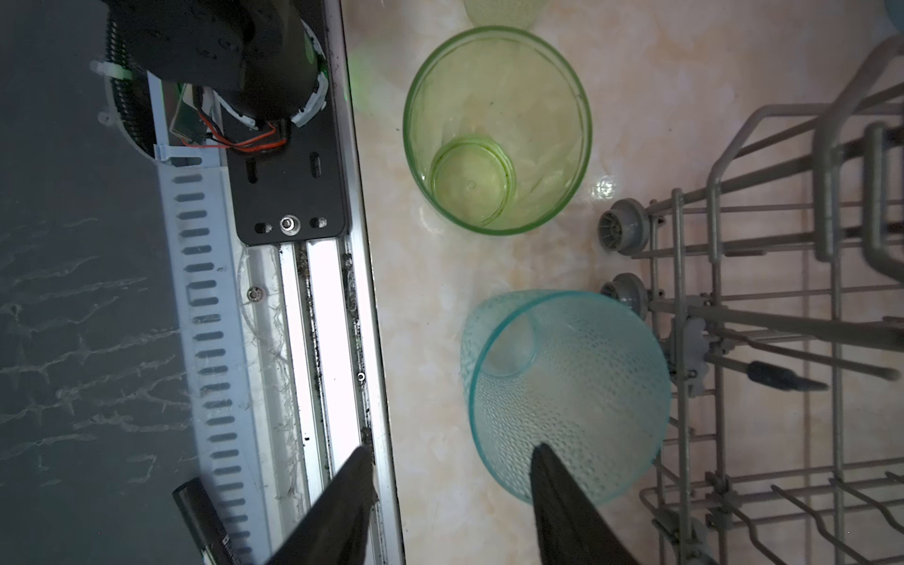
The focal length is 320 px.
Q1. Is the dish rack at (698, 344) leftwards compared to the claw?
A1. nope

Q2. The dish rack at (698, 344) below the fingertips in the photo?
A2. nope

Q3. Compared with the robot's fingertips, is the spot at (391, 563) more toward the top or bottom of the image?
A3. bottom

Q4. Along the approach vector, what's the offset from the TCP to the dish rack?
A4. approximately 2.6 inches

